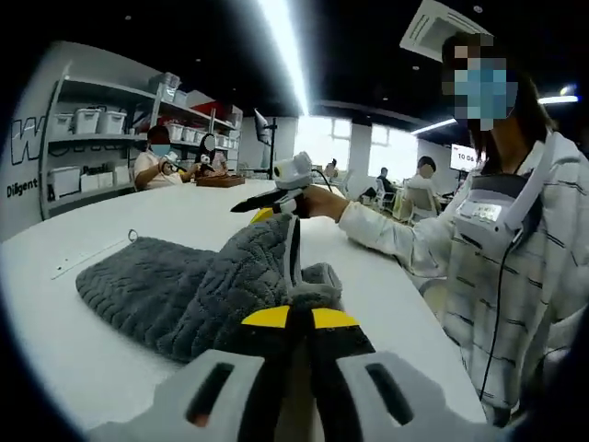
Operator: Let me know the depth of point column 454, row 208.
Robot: 13.3 in.
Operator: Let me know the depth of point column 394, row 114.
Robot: 175.2 in.
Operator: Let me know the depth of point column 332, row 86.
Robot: 146.5 in.
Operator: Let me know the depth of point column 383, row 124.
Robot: 207.4 in.
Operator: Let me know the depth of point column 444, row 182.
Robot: 208.7 in.
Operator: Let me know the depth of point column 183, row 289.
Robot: 6.7 in.
